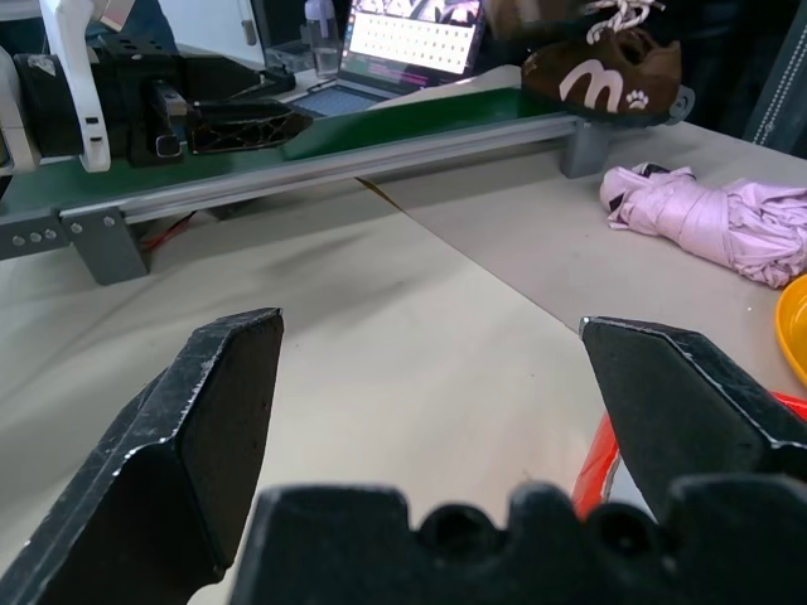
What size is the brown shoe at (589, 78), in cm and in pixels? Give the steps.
True size ~ 13.3 cm
Edges: (522, 78), (680, 78)
Apparent size = 680 - 522 = 158 px
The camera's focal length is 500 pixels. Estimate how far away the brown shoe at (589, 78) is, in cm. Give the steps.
Distance = focal length * true size / apparent size = 500 * 13.3 / 158 = 42.1 cm
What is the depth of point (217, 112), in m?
0.252
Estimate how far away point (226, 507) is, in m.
0.070
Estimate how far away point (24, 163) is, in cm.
23.3
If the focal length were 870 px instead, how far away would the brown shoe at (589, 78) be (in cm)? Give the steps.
Distance = focal length * true size / apparent size = 870 * 13.3 / 158 = 73.2 cm
